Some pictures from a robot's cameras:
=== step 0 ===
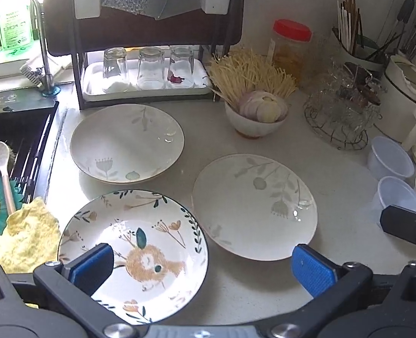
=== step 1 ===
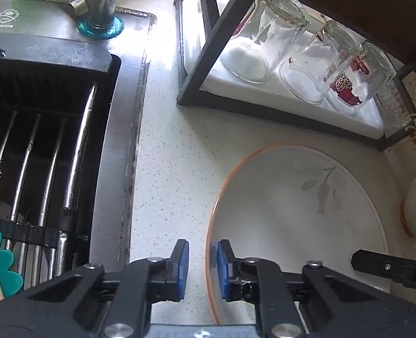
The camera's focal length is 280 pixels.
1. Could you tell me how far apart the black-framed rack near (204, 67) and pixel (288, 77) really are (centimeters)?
14.1 cm.
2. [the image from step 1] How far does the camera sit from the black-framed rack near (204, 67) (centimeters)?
19.4 cm.
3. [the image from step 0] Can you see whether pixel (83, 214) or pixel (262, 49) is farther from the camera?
Pixel (262, 49).
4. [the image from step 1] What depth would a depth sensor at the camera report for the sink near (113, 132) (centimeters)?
20.1 cm.
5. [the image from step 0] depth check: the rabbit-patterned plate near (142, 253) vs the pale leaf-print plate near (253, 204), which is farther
The pale leaf-print plate.
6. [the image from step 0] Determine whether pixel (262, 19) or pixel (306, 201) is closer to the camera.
Pixel (306, 201).
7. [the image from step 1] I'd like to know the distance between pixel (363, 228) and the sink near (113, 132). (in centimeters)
22.8 cm.
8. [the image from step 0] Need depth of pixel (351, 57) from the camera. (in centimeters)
61.3 cm.
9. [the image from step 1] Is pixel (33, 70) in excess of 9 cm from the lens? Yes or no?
Yes.
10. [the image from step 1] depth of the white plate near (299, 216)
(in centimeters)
22.9 cm.
